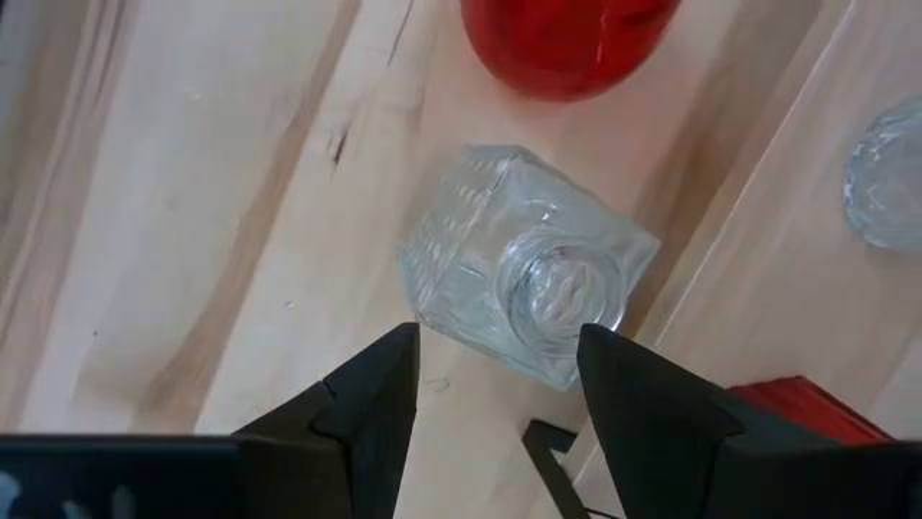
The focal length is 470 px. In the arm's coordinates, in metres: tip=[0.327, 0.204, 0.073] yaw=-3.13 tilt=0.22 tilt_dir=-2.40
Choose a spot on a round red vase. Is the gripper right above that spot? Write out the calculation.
Round red vase: at (562, 48)
Where the gripper would land: (487, 315)
Gap right in the picture ≈ 0.025 m
Gap up in the picture ≈ 0.075 m
Picture right, in the arm's axes = (cos(yaw), sin(yaw)) = (cos(-3.13), sin(-3.13)) = (-1.000, -0.012)
Picture up, in the arm's axes = (-sin(yaw), cos(yaw)) = (0.012, -1.000)
Move = gap right × picture right + gap up × picture up = 0.025 × (-1.000, -0.012) + 0.075 × (0.012, -1.000) = (-0.024, -0.075) m
Goal = tip + move = (0.327, 0.204) + (-0.024, -0.075) = (0.303, 0.129) m
Distance to move = √((-0.024)² + (-0.075)²) = 0.079 m
Lined up (within 0.02 m)? 0.079 ≥ 0.02, so no
